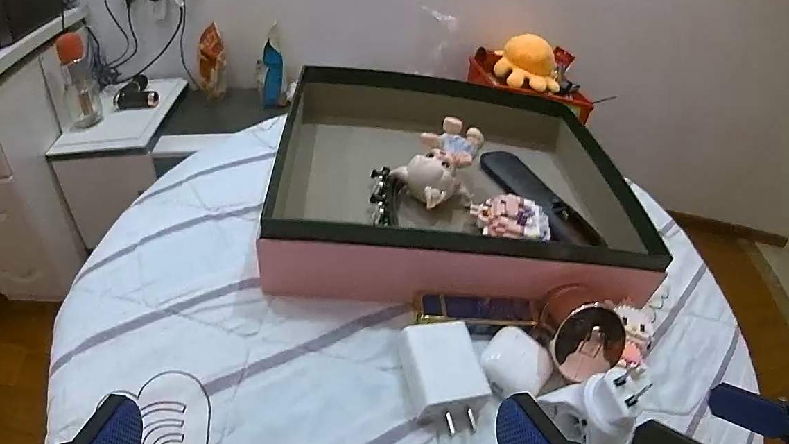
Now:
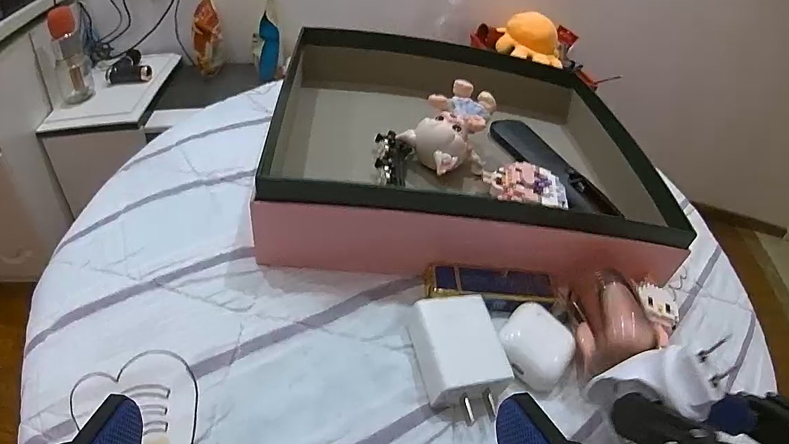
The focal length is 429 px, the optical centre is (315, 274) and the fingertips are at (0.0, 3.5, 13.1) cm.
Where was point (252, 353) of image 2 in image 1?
[258, 373]
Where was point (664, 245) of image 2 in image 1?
[641, 270]
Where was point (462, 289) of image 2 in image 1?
[447, 315]
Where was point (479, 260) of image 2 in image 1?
[463, 288]
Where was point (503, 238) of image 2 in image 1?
[485, 268]
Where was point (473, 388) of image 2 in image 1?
[454, 404]
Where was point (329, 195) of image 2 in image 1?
[327, 234]
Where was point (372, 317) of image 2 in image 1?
[365, 341]
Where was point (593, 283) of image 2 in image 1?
[569, 307]
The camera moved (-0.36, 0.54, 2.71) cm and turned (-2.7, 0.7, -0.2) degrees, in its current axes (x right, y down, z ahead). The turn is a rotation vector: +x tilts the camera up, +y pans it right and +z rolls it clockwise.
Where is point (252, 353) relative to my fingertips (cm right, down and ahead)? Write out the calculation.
In image 1: (258, 373)
Lens distortion: small
Corrected for the turn = (258, 373) rotated by (2.7, -0.7, 0.2) degrees = (253, 352)
Disparity in x = 253 - 252 = 1 px, too small to triangulate
Depth by eye: about 20.2 cm
Right of the camera = (x - centre x) * depth / focal length = (252 - 315) * 20.2 / 429 = -3.0 cm
Down from the camera = (y - centre y) * depth / focal length = (353 - 274) * 20.2 / 429 = 3.7 cm
Offset = (right, down, depth) - fingertips = (-3.0, 3.7, 20.2) - (0.0, 3.5, 13.1) = (-3.0, 0.2, 7.1) cm
Between the fingers? no
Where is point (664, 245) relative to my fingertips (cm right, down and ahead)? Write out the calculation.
In image 1: (641, 270)
Lens distortion: too large to triangulate
Depth by eye: about 20.4 cm
Right of the camera: about 22.1 cm
Down from the camera: about -1.8 cm
Offset = (right, down, depth) - fingertips = (22.1, -1.8, 20.4) - (0.0, 3.5, 13.1) = (22.1, -5.3, 7.3) cm
Between the fingers? no
